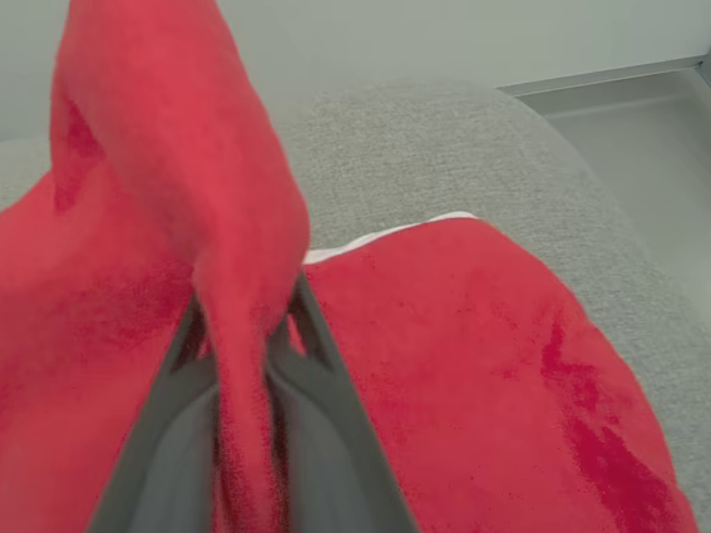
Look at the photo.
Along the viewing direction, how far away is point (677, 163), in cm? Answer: 91.1 centimetres
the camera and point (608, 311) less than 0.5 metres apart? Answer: yes
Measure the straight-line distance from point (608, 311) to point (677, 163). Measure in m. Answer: 0.725 metres
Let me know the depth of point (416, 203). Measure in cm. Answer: 30.7 centimetres
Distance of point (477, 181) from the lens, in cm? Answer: 32.2 centimetres
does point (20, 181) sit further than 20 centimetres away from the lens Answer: yes
